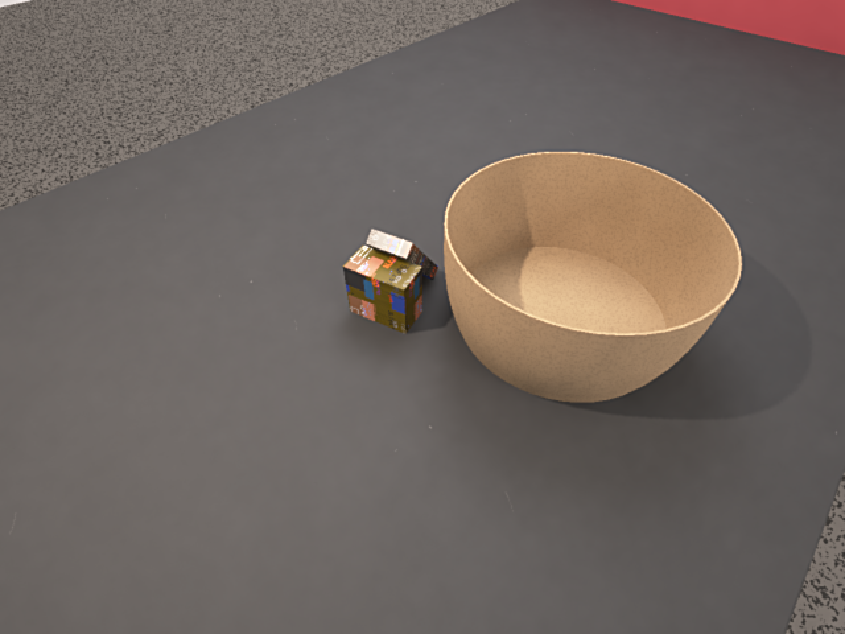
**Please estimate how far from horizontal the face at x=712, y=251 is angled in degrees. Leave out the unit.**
88

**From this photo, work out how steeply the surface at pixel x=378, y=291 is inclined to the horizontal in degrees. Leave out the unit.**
90

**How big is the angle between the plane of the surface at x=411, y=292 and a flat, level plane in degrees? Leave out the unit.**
89

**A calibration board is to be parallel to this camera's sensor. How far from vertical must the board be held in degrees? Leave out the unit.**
48

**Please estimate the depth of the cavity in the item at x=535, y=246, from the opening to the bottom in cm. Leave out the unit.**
12

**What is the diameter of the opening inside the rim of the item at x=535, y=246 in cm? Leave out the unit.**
25

